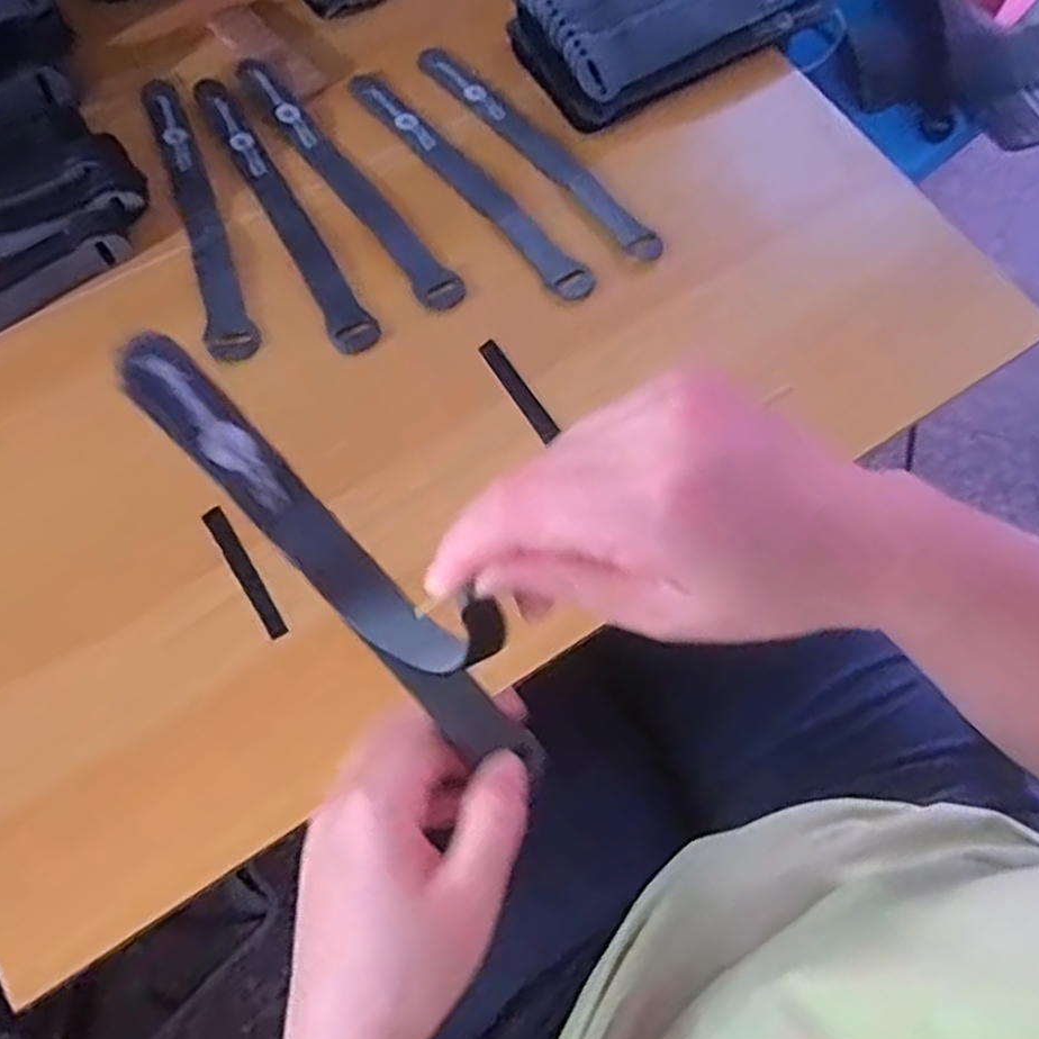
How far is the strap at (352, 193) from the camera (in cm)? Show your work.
Opposite edges: (238, 66), (455, 305)
Physical size: about 18.2 cm
Apparent size = sqrt((455 - 238)^2 + (305 - 66)^2) = 323 px
Focal length: about 840 px
Distance from the camera = focal length * physical size / apparent size = 840 * 18.2 / 323 = 47.3 cm
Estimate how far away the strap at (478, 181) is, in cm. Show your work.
Opposite edges: (353, 77), (585, 295)
Physical size: about 18.1 cm
Apparent size = sqrt((585 - 353)^2 + (295 - 77)^2) = 318 px
Distance from the camera = focal length * physical size / apparent size = 840 * 18.1 / 318 = 47.8 cm
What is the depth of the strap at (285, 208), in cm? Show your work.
Opposite edges: (196, 83), (366, 349)
Physical size: about 17.6 cm
Apparent size = sqrt((366 - 196)^2 + (349 - 83)^2) = 316 px
Distance from the camera = focal length * physical size / apparent size = 840 * 17.6 / 316 = 46.8 cm
